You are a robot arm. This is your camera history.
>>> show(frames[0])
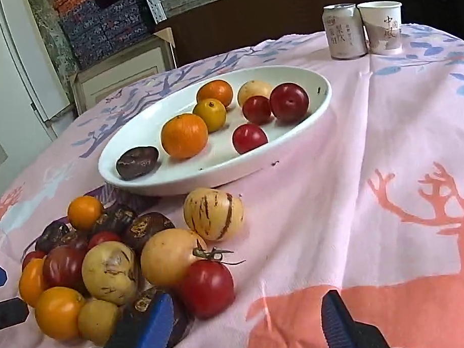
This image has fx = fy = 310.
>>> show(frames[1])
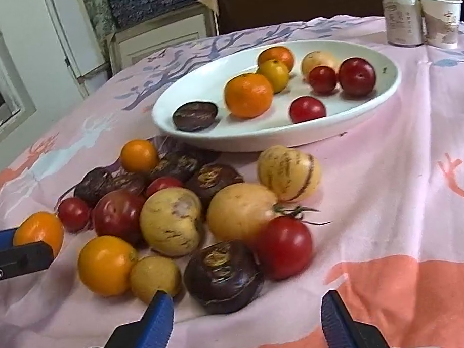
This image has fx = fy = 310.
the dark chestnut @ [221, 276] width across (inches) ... 1.4
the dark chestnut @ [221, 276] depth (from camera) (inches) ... 5.8
